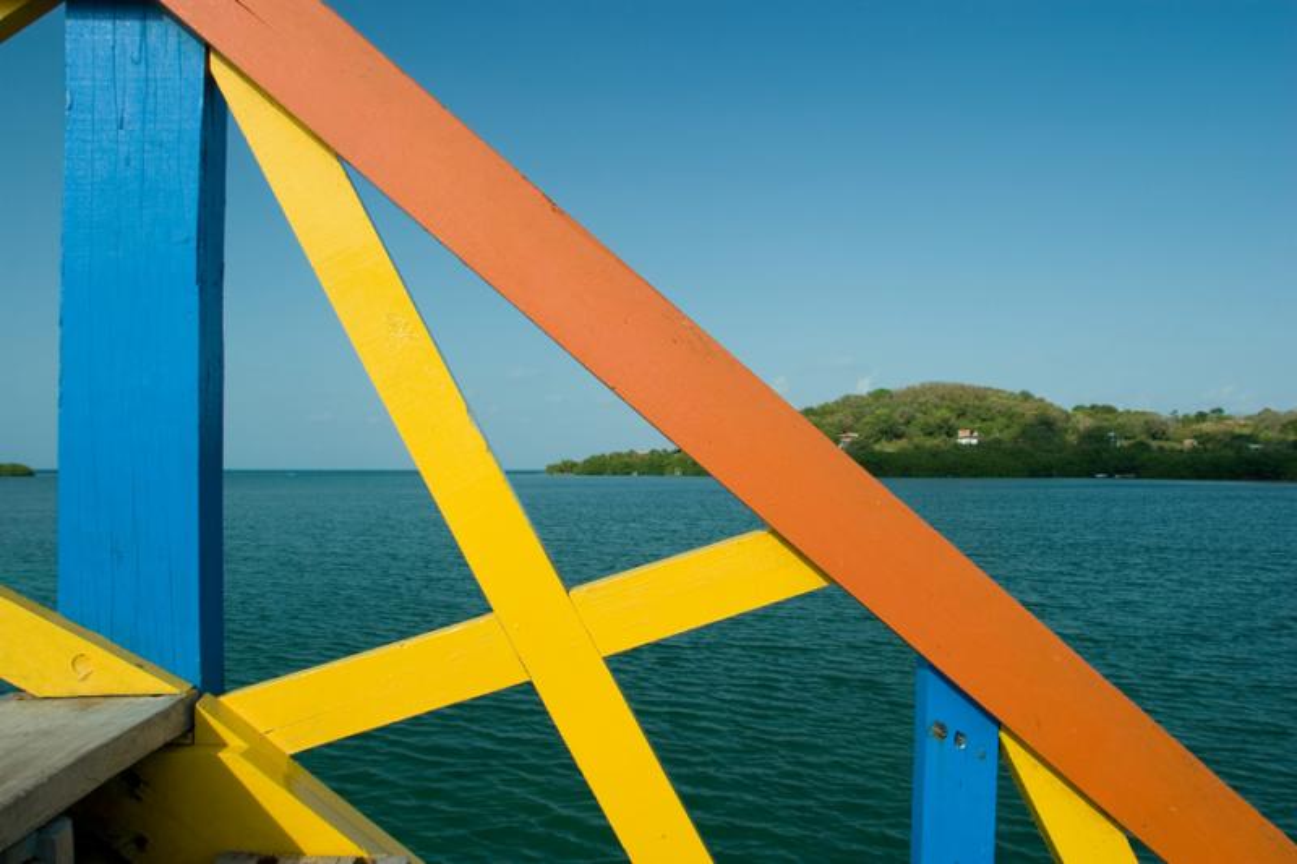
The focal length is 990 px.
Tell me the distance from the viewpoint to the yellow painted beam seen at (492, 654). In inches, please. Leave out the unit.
36.9
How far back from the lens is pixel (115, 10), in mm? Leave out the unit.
1040
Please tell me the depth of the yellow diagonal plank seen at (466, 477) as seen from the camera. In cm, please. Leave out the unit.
93.2
